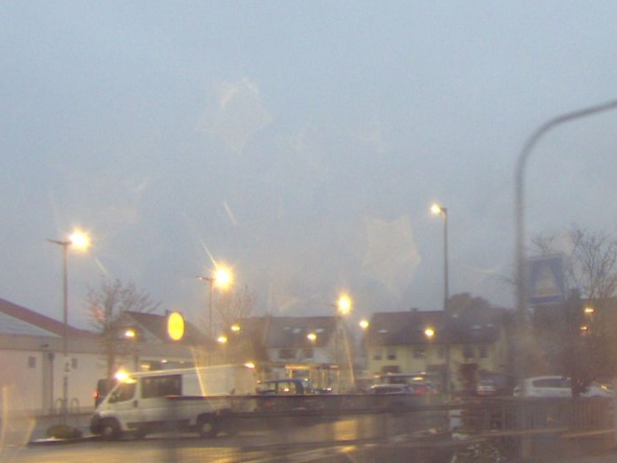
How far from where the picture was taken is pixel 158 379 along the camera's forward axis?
29.0 metres

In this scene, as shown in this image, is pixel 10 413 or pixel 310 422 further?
pixel 10 413

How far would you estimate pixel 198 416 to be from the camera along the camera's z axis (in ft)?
37.0

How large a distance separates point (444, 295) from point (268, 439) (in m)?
13.8

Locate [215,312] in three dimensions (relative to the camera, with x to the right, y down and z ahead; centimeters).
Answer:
(-413, 356, 4103)

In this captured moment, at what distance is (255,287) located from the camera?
4149 centimetres

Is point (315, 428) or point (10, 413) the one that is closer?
point (315, 428)

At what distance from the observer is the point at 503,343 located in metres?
15.0

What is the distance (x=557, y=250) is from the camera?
14.6 metres

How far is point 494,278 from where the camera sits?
594 inches

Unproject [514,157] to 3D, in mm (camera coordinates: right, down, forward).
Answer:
(3540, -1209, 15260)

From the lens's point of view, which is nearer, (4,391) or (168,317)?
(4,391)

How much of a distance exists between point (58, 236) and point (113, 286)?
3.24m

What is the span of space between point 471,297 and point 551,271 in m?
1.40

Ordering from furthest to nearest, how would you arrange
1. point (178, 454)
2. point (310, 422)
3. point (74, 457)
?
1. point (74, 457)
2. point (310, 422)
3. point (178, 454)

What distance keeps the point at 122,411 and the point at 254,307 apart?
12816 millimetres

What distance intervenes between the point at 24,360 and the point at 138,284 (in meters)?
17.0

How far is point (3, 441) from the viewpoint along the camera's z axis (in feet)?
146

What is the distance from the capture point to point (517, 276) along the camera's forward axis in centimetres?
1508

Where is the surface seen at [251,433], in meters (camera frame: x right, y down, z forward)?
(-0.81, 2.76, 12.64)

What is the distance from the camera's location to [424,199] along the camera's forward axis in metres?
25.3

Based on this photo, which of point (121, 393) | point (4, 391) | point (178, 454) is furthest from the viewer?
point (4, 391)

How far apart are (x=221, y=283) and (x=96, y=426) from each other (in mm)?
13359
